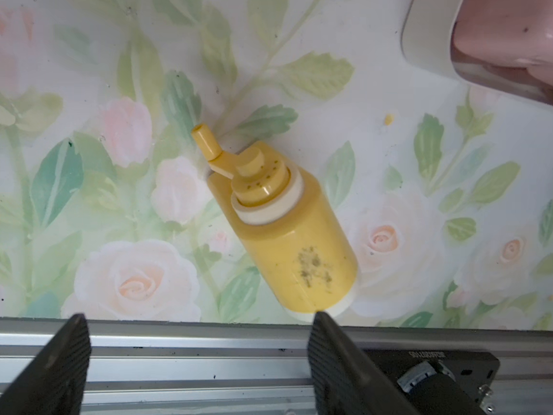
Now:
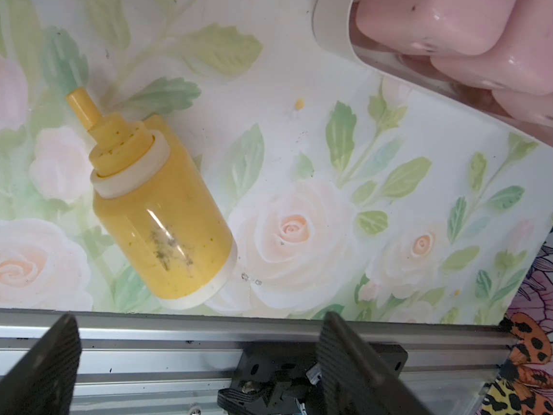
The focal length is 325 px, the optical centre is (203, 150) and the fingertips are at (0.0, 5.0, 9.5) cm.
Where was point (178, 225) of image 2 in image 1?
[320, 247]
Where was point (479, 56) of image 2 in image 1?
out of view
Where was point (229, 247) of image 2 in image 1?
[355, 263]
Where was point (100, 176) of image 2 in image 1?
[245, 205]
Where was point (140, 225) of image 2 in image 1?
[288, 248]
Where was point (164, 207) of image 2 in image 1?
[310, 231]
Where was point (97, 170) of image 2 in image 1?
[239, 199]
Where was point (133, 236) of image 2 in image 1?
[280, 258]
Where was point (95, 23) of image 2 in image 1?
[208, 63]
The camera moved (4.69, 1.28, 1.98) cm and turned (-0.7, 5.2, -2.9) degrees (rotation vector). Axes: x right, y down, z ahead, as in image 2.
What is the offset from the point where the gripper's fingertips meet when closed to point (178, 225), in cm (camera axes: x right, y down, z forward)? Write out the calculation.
Same point in image 1: (320, 247)
Lens distortion: small
With the camera's turn undone = (320, 247) rotated by (0.7, -5.2, 2.9) degrees = (283, 245)
Parallax in x = 283 - 178 = 105 px
Pixels from centre = 283 - 203 = 80 px
Depth = (focal length * move right - pixels from centre * move ahead) / parallax = (325 * 4.69 - 80 * 1.98) / 105 = (1524.25 - 158.4) / 105 = 1365.85 / 105 = 13.0 cm
Right of the camera: about -1.0 cm
Down from the camera: about 2.8 cm
Offset = (right, down, depth) - fingertips = (-1.0, 2.8, 13.0) - (0.0, 5.0, 9.5) = (-1.0, -2.2, 3.5) cm
Would closing now pinch that exact spot? no
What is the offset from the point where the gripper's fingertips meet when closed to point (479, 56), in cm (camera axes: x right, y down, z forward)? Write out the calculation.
Same point in image 1: out of view, so can't triangulate
Estimated depth: about 18.0 cm
Right of the camera: about 15.3 cm
Down from the camera: about -4.9 cm
Offset = (right, down, depth) - fingertips = (15.3, -4.9, 18.0) - (0.0, 5.0, 9.5) = (15.3, -9.9, 8.5) cm
Would closing now pinch that exact spot? no
